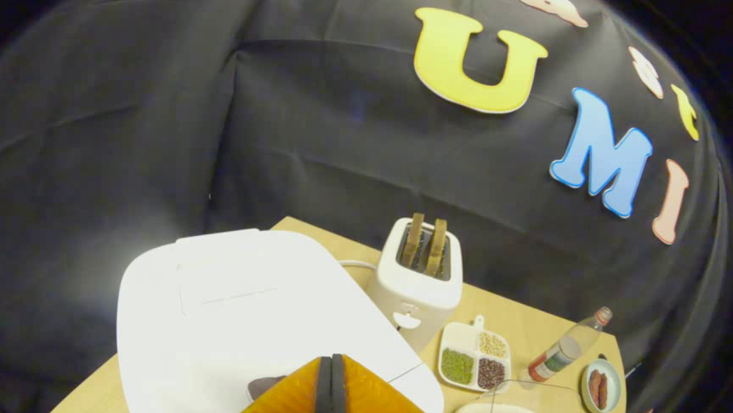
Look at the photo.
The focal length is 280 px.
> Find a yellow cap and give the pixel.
I don't see any yellow cap in this image.
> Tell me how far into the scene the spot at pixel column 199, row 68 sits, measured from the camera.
about 55.5 cm
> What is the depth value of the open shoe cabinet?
I can't spot any open shoe cabinet.
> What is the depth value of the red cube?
I don't see the red cube anywhere in the frame.
